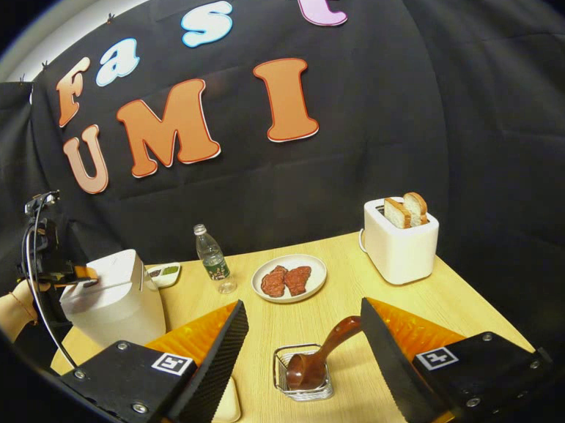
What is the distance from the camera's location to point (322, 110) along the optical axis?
63.5cm

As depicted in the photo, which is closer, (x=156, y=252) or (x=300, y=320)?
(x=300, y=320)

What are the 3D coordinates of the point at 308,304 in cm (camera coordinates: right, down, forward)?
(5.6, 24.0, 48.8)

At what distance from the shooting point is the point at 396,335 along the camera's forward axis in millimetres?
88

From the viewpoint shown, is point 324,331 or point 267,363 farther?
point 324,331

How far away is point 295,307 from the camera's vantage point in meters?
0.493

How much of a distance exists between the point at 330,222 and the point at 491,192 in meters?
0.566

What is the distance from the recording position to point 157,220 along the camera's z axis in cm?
76.8

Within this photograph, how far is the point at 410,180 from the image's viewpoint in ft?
2.315

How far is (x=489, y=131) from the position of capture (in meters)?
0.459

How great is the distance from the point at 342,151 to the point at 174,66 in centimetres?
64.8

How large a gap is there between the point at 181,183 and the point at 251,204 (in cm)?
25.2

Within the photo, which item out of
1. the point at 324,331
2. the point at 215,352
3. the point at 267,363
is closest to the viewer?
the point at 215,352

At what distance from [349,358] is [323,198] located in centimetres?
54.1

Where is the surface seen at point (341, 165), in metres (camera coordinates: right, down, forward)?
(0.184, -0.161, 0.697)

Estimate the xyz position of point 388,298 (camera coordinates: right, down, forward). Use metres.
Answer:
(0.220, 0.213, 0.429)

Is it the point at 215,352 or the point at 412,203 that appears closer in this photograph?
the point at 215,352

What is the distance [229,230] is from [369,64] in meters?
0.784

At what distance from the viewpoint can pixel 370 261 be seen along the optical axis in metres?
0.573

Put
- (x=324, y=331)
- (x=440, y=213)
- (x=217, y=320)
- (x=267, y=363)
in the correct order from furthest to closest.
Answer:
(x=440, y=213) → (x=324, y=331) → (x=267, y=363) → (x=217, y=320)

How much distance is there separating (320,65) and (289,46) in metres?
0.125

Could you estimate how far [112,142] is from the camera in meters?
0.640

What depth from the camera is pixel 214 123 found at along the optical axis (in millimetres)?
652
